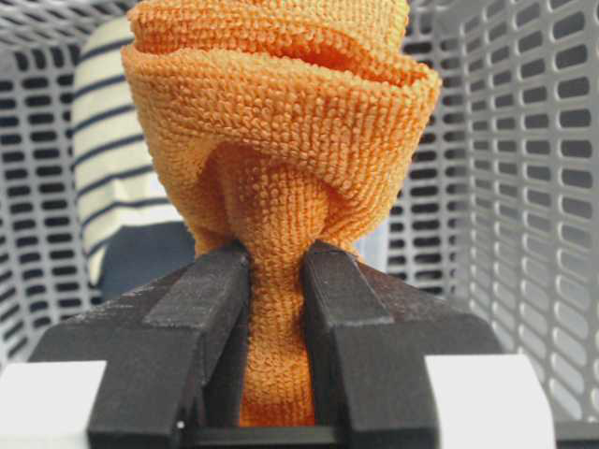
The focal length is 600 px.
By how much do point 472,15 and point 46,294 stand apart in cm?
38.7

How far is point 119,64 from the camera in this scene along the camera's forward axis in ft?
1.224

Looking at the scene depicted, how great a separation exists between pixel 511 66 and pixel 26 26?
316mm

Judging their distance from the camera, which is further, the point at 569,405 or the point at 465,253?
the point at 465,253

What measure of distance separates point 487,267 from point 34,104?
14.57 inches

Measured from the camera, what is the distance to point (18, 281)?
1.522 feet

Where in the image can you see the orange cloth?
(281, 141)

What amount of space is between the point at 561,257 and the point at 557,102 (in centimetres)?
9.3

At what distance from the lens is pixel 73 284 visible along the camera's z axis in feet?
1.595

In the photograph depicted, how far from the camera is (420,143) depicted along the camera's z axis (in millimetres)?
487

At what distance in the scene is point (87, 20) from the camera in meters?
0.383

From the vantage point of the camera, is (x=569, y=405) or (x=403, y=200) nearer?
(x=569, y=405)

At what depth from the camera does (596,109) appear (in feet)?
0.977

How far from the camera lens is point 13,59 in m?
0.439

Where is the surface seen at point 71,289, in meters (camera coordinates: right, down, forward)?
(-0.177, 0.056, 0.486)

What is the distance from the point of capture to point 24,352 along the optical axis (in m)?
0.465

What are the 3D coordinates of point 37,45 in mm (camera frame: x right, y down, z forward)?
(-180, -126, 426)
